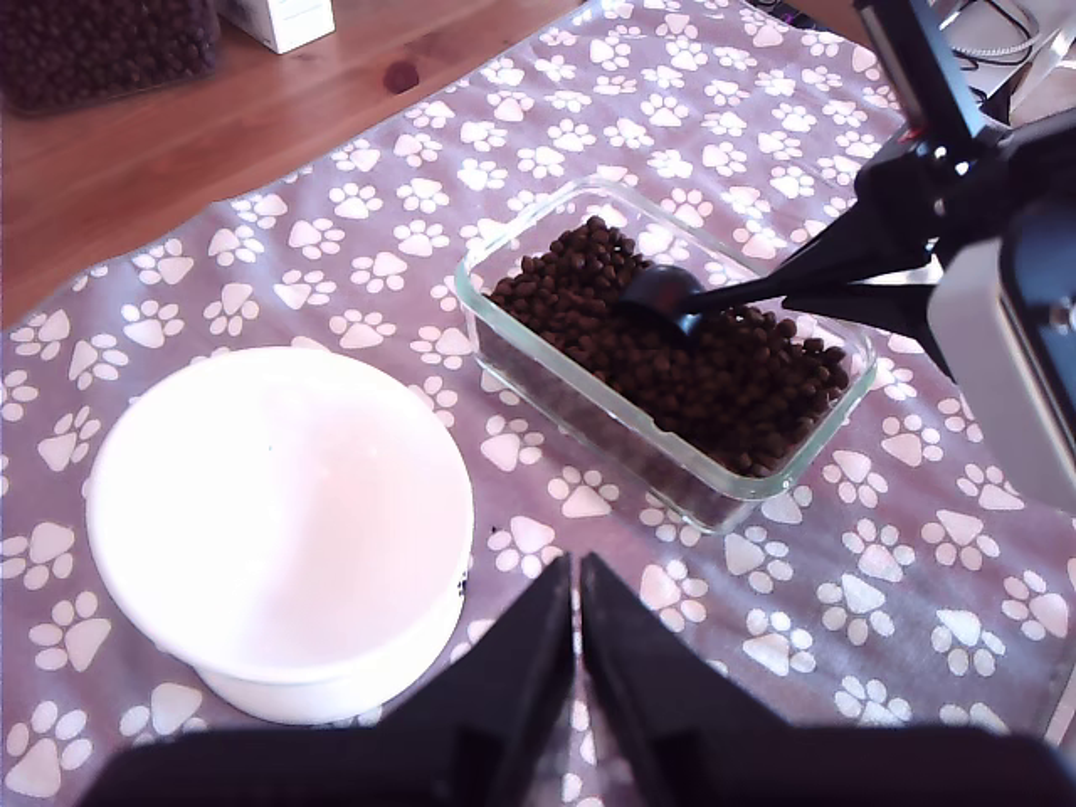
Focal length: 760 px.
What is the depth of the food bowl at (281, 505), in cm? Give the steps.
Real size ≈ 15.0 cm
Edges: (153, 388), (430, 665)
Size in the image = √((430 − 153)² + (665 − 388)²) = 392 px
Depth = focal length × real size ÷ size in the image = 760 × 15.0 ÷ 392 = 29.1 cm
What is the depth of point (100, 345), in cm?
38.5
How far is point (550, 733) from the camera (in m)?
0.10
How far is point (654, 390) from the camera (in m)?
0.36
